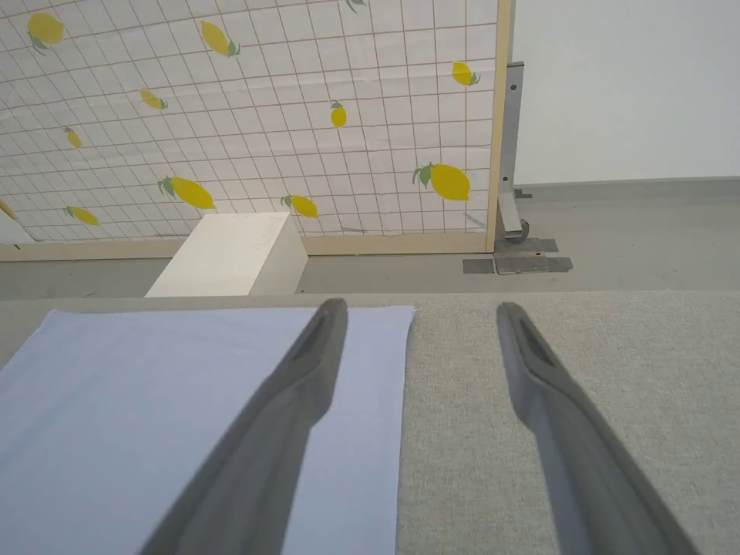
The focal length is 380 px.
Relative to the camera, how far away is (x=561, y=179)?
846 millimetres

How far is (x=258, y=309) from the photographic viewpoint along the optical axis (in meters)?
0.376

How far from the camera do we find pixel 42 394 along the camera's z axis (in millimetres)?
346

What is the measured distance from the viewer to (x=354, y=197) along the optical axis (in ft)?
2.576

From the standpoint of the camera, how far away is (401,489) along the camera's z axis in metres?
0.236

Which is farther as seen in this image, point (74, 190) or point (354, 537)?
point (74, 190)

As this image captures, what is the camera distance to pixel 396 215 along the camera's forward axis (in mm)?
798

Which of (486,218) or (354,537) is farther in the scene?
(486,218)

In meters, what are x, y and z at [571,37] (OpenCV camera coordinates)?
(0.365, -0.437, 0.646)

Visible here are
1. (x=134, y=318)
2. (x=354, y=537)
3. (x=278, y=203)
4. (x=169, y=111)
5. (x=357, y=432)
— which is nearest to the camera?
(x=354, y=537)

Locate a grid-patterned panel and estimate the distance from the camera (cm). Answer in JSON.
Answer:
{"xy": [224, 116], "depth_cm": 70.6}

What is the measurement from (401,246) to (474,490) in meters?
0.659

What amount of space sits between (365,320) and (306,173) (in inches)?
19.69

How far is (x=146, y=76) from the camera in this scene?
676 millimetres

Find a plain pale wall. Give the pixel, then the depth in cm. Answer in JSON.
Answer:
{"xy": [687, 78], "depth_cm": 64.8}

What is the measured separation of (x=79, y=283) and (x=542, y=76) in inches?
46.55

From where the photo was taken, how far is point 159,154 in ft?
2.600

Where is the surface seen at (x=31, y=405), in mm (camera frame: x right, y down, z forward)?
(-285, 108, 340)

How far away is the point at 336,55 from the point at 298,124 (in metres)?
0.142
